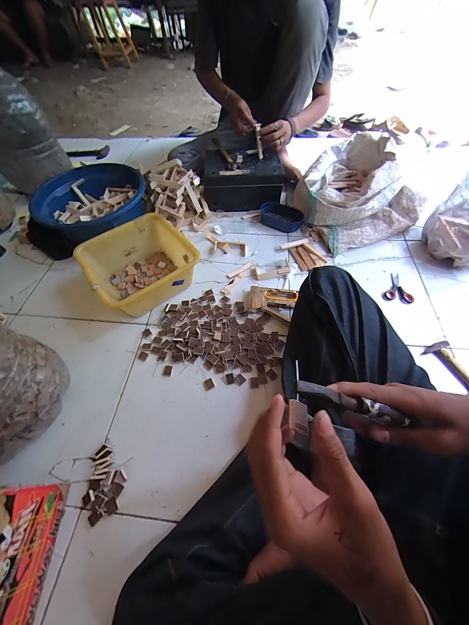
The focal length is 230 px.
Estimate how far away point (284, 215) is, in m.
0.815
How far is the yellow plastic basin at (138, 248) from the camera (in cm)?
67.2
